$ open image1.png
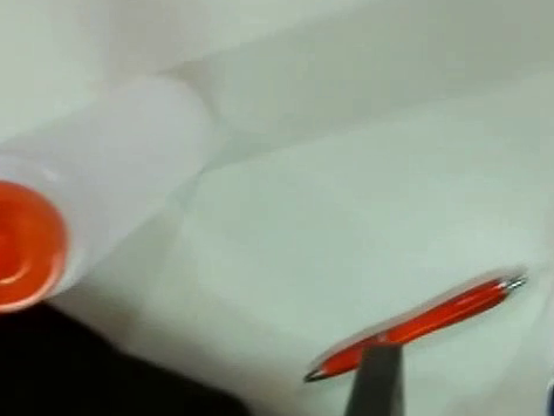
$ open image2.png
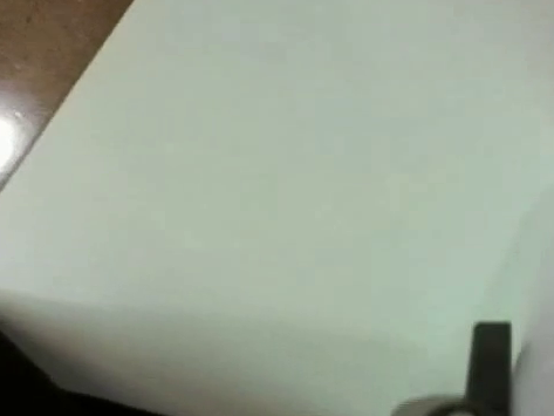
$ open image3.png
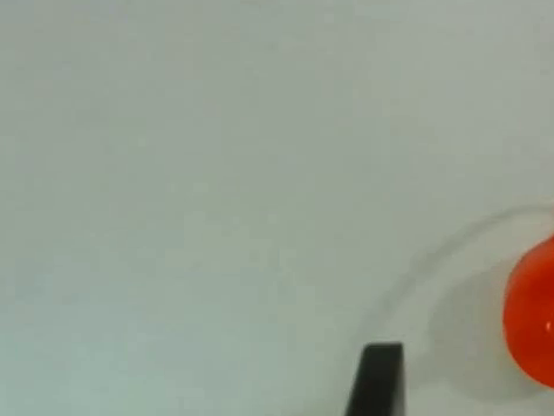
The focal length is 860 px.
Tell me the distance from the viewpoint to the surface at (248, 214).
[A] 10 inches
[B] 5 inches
A
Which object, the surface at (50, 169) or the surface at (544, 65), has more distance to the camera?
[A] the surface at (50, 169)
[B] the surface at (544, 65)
A
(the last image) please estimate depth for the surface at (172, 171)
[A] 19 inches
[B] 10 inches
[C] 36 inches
B
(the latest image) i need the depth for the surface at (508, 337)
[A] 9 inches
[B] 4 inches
A
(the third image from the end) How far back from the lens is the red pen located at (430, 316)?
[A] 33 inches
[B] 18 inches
B
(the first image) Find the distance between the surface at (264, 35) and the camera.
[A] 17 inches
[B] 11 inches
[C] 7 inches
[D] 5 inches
A
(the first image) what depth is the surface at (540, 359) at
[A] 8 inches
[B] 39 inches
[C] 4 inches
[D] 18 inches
D
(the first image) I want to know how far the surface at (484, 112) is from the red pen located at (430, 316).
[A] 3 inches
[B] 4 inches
B
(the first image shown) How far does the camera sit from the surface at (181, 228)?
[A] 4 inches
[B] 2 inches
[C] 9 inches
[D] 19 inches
D
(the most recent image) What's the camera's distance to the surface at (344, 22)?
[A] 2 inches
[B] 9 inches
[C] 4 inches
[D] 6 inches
B
